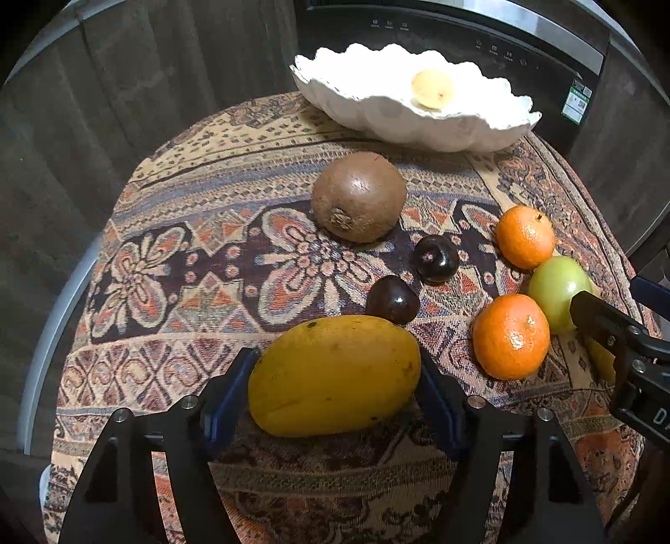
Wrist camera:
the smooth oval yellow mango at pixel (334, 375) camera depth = 8.7 cm
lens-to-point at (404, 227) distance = 17.2 cm
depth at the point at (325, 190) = 13.8 cm
